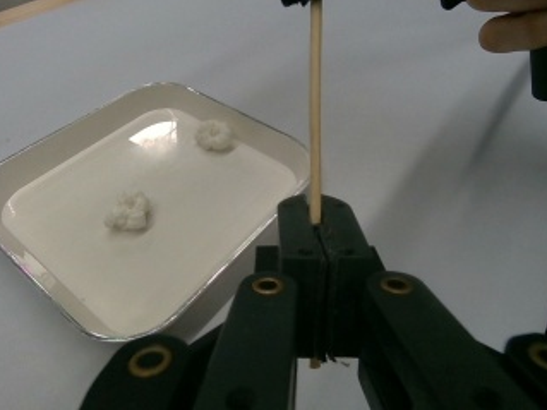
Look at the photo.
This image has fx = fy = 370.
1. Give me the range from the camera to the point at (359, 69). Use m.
0.315
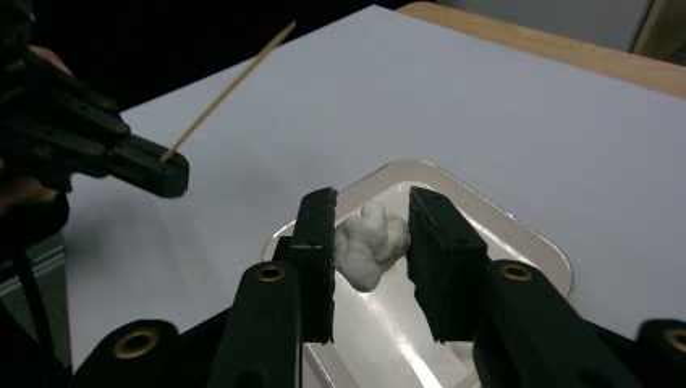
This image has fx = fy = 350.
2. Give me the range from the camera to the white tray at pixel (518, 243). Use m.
0.225
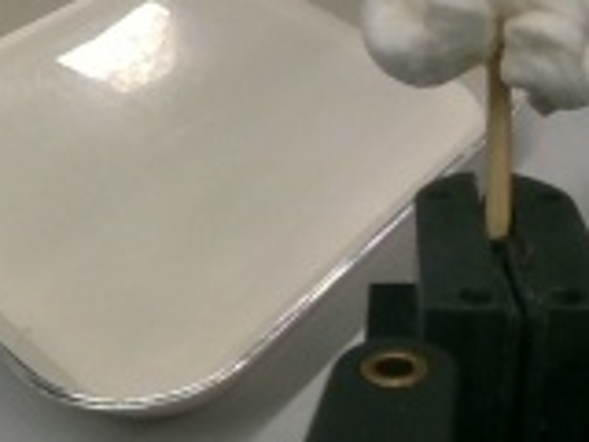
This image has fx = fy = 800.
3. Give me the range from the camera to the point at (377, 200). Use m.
0.206
